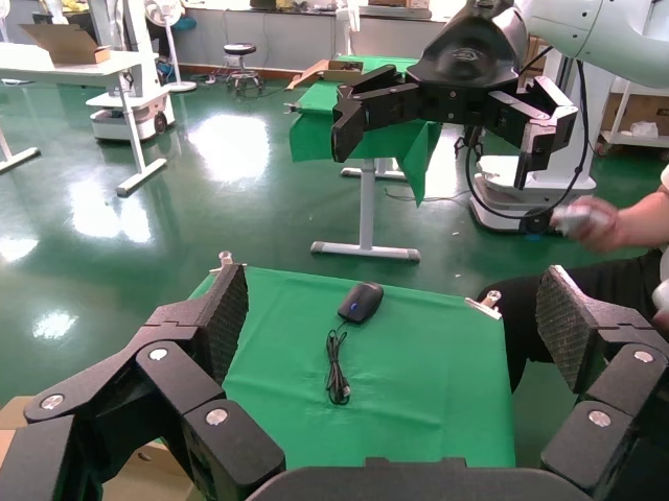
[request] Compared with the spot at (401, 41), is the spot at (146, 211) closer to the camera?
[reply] Yes
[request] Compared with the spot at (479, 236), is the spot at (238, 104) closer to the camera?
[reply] No
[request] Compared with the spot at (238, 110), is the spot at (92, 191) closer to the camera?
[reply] Yes
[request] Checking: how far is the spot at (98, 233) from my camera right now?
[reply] 7.7 ft
